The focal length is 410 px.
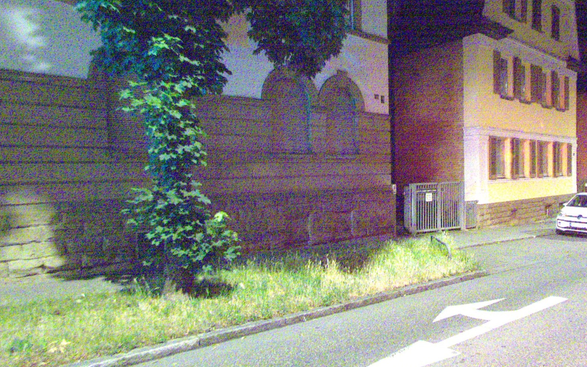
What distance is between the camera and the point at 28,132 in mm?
6520

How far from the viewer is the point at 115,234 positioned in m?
7.18

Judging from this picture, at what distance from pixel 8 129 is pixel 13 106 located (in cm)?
33

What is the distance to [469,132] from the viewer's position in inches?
571

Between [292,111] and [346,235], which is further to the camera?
[346,235]

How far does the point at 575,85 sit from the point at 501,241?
12.9m

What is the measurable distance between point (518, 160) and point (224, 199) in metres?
12.4

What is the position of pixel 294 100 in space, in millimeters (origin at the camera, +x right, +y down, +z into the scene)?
(41, -1853, 9599)

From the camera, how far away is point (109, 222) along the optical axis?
712cm

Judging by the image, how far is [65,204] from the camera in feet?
22.3

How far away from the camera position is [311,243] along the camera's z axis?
9.71 meters

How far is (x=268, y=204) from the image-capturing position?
8.91m

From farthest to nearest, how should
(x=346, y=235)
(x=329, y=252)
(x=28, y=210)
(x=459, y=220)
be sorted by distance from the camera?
1. (x=459, y=220)
2. (x=346, y=235)
3. (x=329, y=252)
4. (x=28, y=210)

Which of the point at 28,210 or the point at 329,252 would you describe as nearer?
the point at 28,210

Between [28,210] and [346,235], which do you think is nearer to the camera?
[28,210]

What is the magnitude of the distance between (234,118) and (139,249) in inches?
118

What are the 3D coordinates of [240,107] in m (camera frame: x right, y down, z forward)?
(-1.06, -1.49, 8.57)

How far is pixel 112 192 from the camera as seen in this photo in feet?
23.6

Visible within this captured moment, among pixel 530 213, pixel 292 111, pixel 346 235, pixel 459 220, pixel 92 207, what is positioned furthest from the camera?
pixel 530 213

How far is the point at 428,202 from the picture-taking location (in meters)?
12.4

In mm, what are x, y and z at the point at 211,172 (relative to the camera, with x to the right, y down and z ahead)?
(-1578, -198, 8226)

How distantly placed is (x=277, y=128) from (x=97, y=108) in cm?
364

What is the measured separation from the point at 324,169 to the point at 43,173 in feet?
18.4
